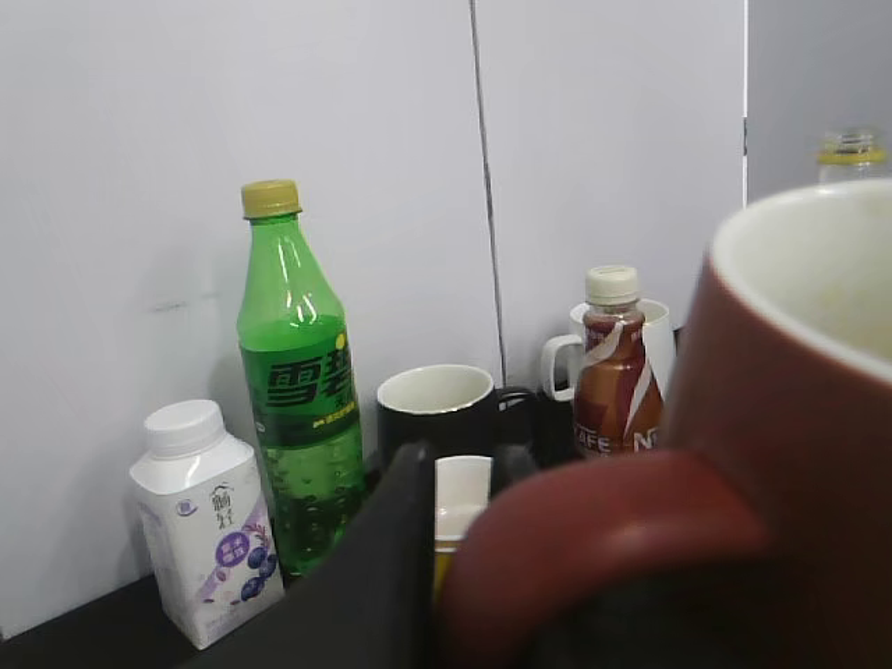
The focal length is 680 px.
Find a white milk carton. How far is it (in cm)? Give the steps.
Location: (202, 535)
Opposite edges: (143, 537), (266, 507)
Apparent size = √((266 - 143)² + (537 - 507)²) = 127 px
Real size ≈ 6.8 cm
Distance from the camera = focal length × real size / apparent size = 680 × 6.8 / 127 = 36.4 cm
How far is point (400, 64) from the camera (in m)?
0.503
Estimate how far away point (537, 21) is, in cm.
57.4
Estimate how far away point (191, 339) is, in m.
0.441
